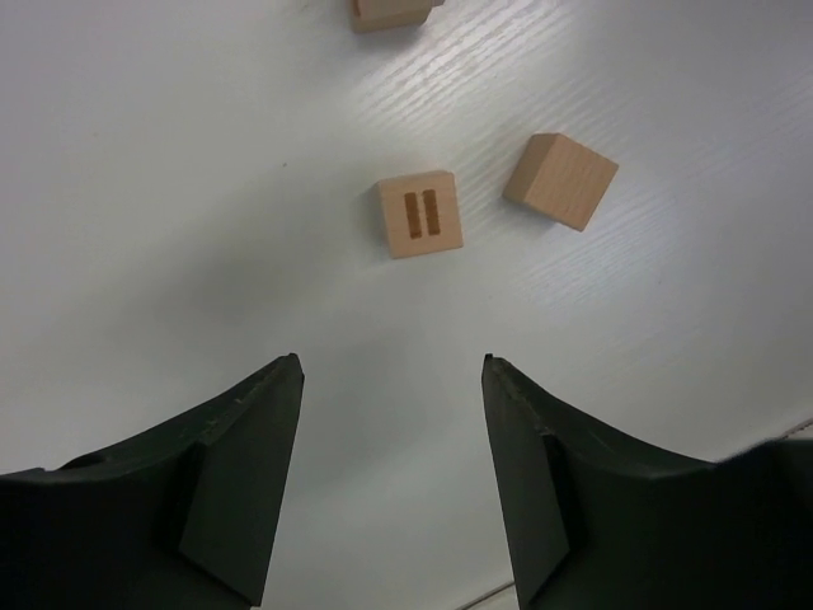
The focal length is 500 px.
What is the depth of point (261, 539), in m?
0.110
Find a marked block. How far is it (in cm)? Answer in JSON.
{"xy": [419, 214], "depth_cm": 19.5}
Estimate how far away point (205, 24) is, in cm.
19.5
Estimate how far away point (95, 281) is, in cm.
22.2
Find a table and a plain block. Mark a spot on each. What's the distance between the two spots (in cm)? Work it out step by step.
Table: pixel (153, 178), depth ≈ 21.1 cm
Plain block: pixel (560, 179), depth ≈ 19.5 cm
Offset across the image ≈ 16.9 cm
Depth offset = 21.1 - 19.5 = 1.6 cm
Straight-line distance = √(offset across the image² + depth offset²) = √(16.9² + 1.6²) = 17.0 cm
